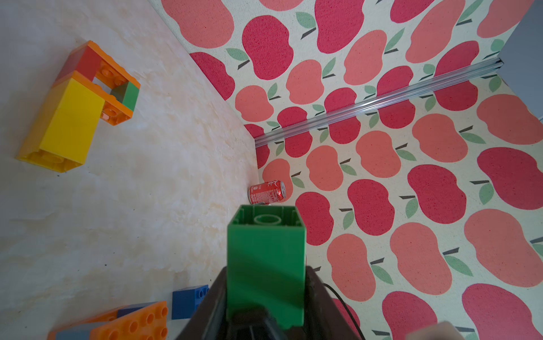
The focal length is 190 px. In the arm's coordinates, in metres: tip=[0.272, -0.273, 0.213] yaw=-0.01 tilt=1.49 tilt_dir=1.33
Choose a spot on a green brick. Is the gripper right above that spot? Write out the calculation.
Green brick: pixel (266, 244)
Where the gripper would land: (9, 314)
Gap right in the image ≈ -0.027 m, ignoring height (the point only appears right of the landing spot because of the viewpoint)
Gap up in the image ≈ 0.000 m
Image right, in the arm's axes = (cos(yaw), sin(yaw)) = (cos(-0.01), sin(-0.01)) = (1.000, -0.010)
Image up, in the arm's axes = (-sin(yaw), cos(yaw)) = (0.010, 1.000)
Move = gap right · image right + gap up · image up = -0.027 · (1.000, -0.010) + 0.000 · (0.010, 1.000) = (-0.027, 0.000) m
New position = tip + move = (0.272, -0.273) + (-0.027, 0.000) = (0.245, -0.273) m
Length of the move = √((-0.027)² + 0.000²) = 0.027 m
Lined up (within 0.02 m)? 0.027 ≥ 0.02, so no
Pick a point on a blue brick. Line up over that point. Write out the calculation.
Blue brick: pixel (188, 301)
Where the gripper would land: (9, 314)
Gap right in the image ≈ 0.151 m
Gap up in the image ≈ 0.045 m
Image right, in the arm's axes = (cos(yaw), sin(yaw)) = (cos(-0.01), sin(-0.01)) = (1.000, -0.010)
Image up, in the arm's axes = (-sin(yaw), cos(yaw)) = (0.010, 1.000)
Move = gap right · image right + gap up · image up = 0.151 · (1.000, -0.010) + 0.045 · (0.010, 1.000) = (0.151, 0.043) m
New position = tip + move = (0.272, -0.273) + (0.151, 0.043) = (0.423, -0.230) m
Length of the move = √(0.151² + 0.043²) = 0.157 m
Already lined up (within 0.02 m)? 0.157 ≥ 0.02, so no
